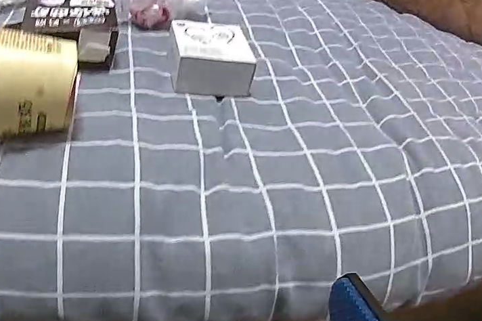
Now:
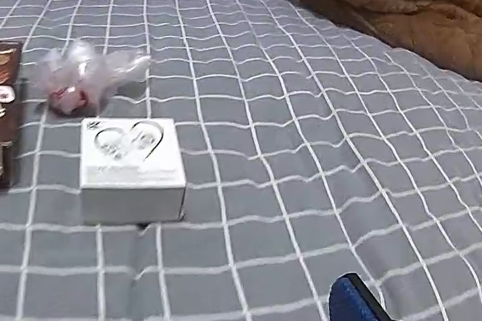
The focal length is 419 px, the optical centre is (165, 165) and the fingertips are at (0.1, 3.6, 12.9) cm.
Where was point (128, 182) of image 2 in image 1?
[215, 57]
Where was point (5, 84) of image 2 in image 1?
out of view
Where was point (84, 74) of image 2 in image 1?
out of view
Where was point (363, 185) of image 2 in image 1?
[381, 90]
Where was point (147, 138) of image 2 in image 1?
[223, 35]
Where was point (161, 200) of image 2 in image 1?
[236, 77]
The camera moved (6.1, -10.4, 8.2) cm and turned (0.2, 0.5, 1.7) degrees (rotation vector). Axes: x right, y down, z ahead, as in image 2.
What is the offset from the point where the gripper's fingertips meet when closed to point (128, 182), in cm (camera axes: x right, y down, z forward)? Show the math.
In image 1: (215, 57)
Lens distortion: small
Corrected for the turn = (215, 57) rotated by (-0.2, -0.5, -1.7) degrees = (208, 57)
Parallax in y = 57 - 182 = -125 px
Pixels from centre = 57 - 165 = -108 px
Depth = (focal length * move down - pixels from centre * move ahead) / parallax = (419 * (-10.4) - (-108) * 8.2) / (-125) = (-4357.6 - (-885.6)) / (-125) = -3472 / (-125) = 27.8 cm
Right of the camera = (x - centre x) * depth / focal length = (128 - 165) * 27.8 / 419 = -2.5 cm
Down from the camera = (y - centre y) * depth / focal length = (182 - 165) * 27.8 / 419 = 1.1 cm
Offset = (right, down, depth) - fingertips = (-2.5, 1.1, 27.8) - (0.1, 3.6, 12.9) = (-2.6, -2.5, 14.9) cm
If I closed now, would that point be between the fingertips? no
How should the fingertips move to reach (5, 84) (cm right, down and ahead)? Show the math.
In image 1: out of view, so can't triangulate
Depth by eye ≈ 32.4 cm
Right of the camera ≈ -13.2 cm
Down from the camera ≈ -6.7 cm
Offset = (right, down, depth) - fingertips = (-13.2, -6.7, 32.4) - (0.1, 3.6, 12.9) = (-13.3, -10.3, 19.5) cm
If I closed now, would that point be between the fingertips? no
